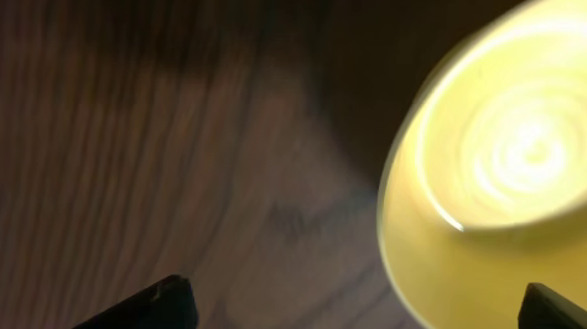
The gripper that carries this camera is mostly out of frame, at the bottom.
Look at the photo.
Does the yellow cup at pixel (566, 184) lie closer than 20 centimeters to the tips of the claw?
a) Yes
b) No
a) Yes
